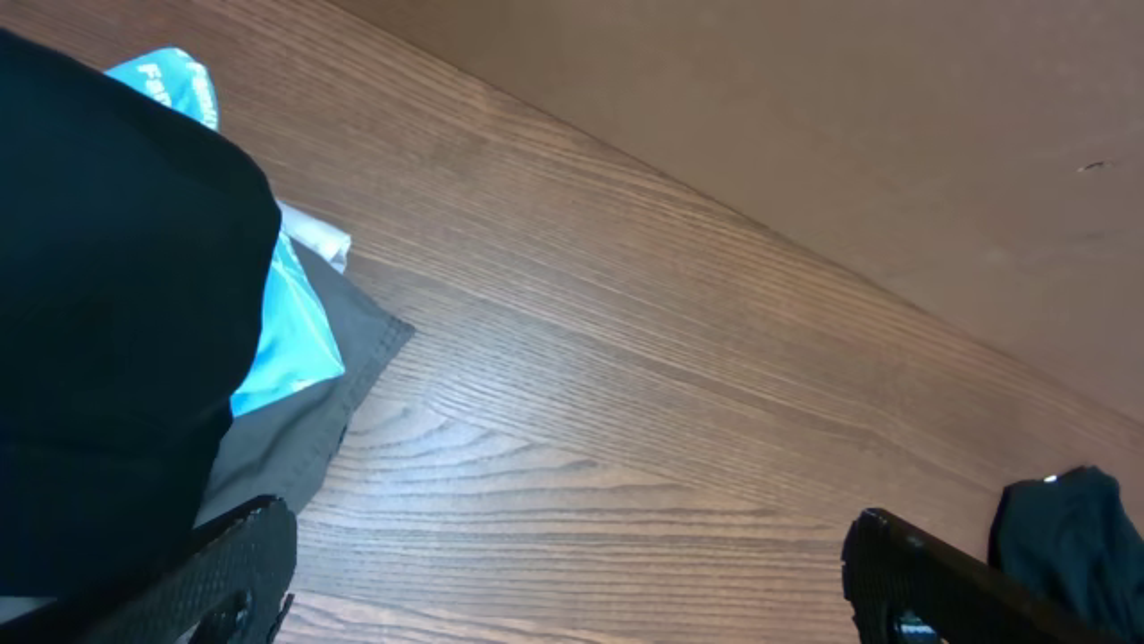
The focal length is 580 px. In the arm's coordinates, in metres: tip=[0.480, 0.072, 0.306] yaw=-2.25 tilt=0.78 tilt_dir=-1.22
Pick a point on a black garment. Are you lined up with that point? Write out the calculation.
Black garment: pixel (140, 211)
Where the gripper would land if lowered straight down: (350, 457)
Offset right in the picture ≈ -0.100 m
Offset up in the picture ≈ 0.100 m
Picture right, in the arm's axes = (cos(yaw), sin(yaw)) = (cos(-2.25), sin(-2.25)) = (-0.628, -0.778)
Picture up, in the arm's axes = (-sin(yaw), cos(yaw)) = (0.778, -0.628)
Move = offset right · picture right + offset up · picture up = -0.100 · (-0.628, -0.778) + 0.100 · (0.778, -0.628) = (0.141, 0.015) m
Goal = tip + move = (0.480, 0.072) + (0.141, 0.015) = (0.621, 0.087) m
Distance to move = √(0.141² + 0.015²) = 0.142 m
Lined up (within 0.02 m)? 0.142 ≥ 0.02, so no
